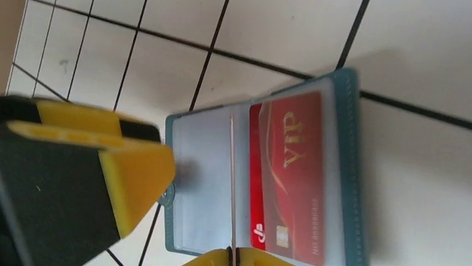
longest side of the red VIP card at (287,191): 8 cm
